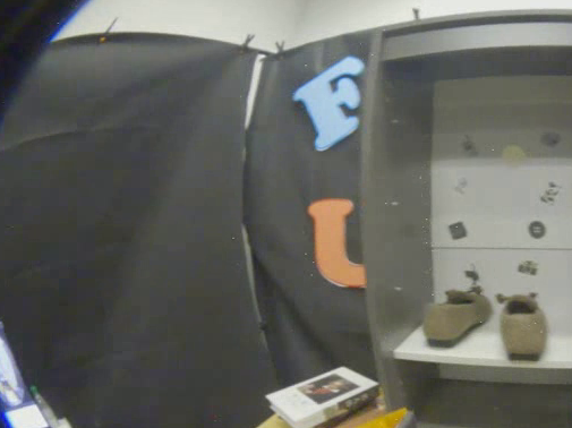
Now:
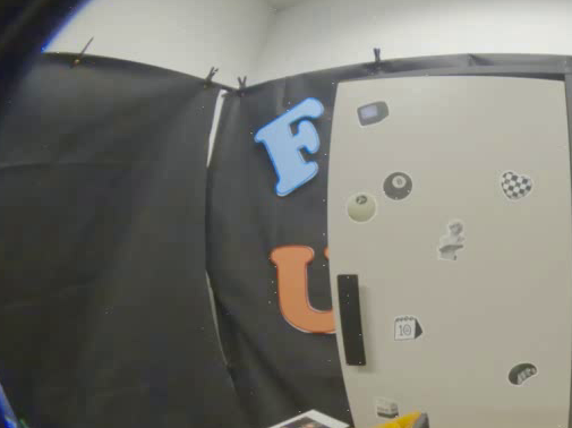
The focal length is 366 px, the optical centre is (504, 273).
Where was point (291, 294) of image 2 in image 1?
[328, 248]
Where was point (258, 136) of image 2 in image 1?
[297, 95]
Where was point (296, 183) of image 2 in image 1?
[335, 138]
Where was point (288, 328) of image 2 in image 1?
[323, 282]
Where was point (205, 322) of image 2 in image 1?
[239, 278]
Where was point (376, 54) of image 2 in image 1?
[415, 14]
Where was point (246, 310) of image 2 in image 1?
[282, 266]
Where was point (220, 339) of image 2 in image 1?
[254, 295]
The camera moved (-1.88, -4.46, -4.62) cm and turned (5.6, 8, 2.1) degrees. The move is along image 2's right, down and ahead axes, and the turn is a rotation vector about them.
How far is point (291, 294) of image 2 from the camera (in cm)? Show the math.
In image 1: (328, 248)
Lens distortion: too large to triangulate
Estimated depth ≈ 102.5 cm
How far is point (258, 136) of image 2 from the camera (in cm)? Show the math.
In image 1: (297, 95)
Lens distortion: too large to triangulate
Estimated depth ≈ 99.8 cm
